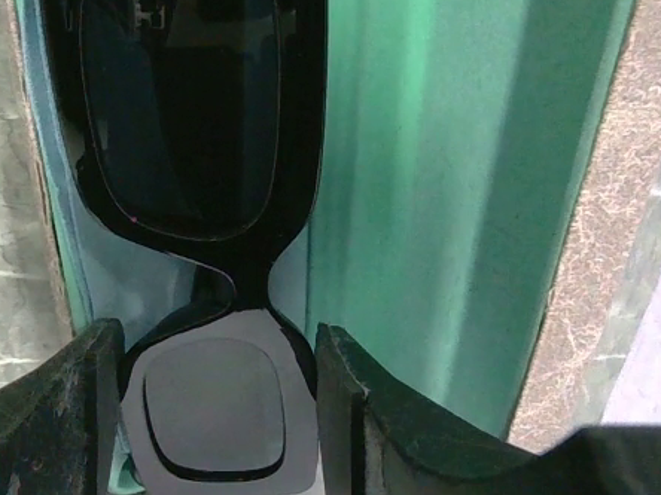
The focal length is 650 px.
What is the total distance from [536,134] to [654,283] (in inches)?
9.58

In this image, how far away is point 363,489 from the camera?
87 millimetres

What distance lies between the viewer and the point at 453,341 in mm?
129

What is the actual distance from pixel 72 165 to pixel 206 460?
0.075 m

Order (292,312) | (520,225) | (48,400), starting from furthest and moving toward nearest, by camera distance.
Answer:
(292,312) → (520,225) → (48,400)

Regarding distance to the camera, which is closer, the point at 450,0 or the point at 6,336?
the point at 450,0

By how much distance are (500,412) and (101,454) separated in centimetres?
7.2

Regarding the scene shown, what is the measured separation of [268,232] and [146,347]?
0.122 ft

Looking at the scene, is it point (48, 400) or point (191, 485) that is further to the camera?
point (191, 485)

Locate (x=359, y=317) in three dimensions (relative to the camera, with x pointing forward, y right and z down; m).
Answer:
(0.150, 0.006, 0.016)

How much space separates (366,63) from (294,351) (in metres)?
0.062

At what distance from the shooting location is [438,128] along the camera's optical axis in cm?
12.2

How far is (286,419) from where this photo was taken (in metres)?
0.146

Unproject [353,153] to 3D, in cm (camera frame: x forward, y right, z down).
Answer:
(14.0, 0.4, -2.0)

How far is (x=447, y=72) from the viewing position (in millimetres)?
118

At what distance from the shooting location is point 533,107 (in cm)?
10.4

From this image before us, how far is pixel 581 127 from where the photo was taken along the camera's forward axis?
0.095 m

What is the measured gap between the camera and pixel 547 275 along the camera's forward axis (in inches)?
4.10

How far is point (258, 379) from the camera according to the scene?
141 millimetres

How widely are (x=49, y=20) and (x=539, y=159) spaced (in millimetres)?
83

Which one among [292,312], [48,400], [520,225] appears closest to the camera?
[48,400]

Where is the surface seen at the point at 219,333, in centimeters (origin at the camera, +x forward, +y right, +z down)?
(13.5, -2.4, 1.8)
